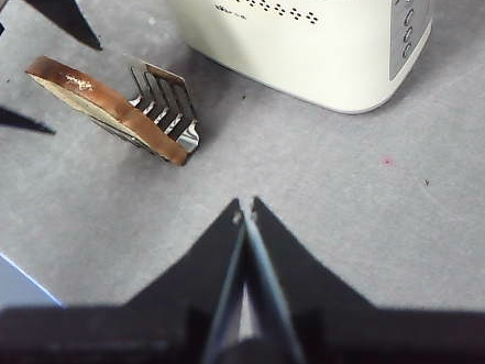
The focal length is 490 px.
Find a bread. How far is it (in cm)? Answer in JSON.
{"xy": [75, 88], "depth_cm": 37.8}
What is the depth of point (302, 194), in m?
0.44
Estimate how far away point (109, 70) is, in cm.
57.0
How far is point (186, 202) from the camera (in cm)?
46.4
